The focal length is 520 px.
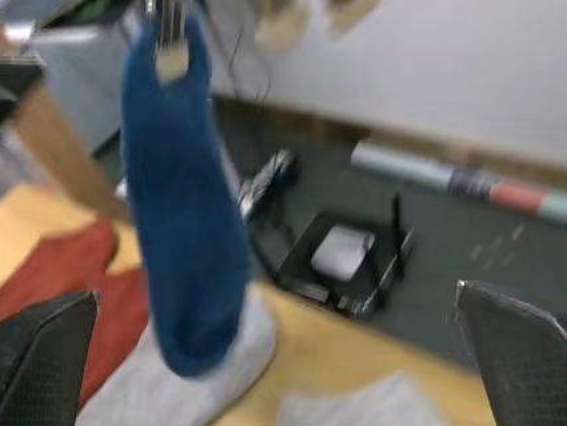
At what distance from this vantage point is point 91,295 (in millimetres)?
100

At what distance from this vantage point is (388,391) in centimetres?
30.7

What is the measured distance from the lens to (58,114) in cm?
48.3

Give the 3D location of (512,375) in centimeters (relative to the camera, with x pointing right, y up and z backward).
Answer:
(3.8, -2.7, -8.9)

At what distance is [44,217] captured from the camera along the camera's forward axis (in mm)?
551

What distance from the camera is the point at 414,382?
30.7cm

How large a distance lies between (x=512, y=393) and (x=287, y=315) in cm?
28.9

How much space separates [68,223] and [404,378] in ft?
1.243

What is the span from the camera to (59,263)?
471mm

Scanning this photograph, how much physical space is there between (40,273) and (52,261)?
16mm

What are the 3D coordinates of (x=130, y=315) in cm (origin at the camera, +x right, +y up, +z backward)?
(-11.9, -8.0, -39.3)

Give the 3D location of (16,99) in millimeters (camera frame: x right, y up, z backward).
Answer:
(-69, 29, -130)

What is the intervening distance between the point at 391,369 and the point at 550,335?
0.255 metres

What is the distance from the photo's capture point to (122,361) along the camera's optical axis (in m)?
0.365

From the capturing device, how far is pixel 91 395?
13.81 inches

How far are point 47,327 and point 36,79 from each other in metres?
0.084

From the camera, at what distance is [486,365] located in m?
0.099
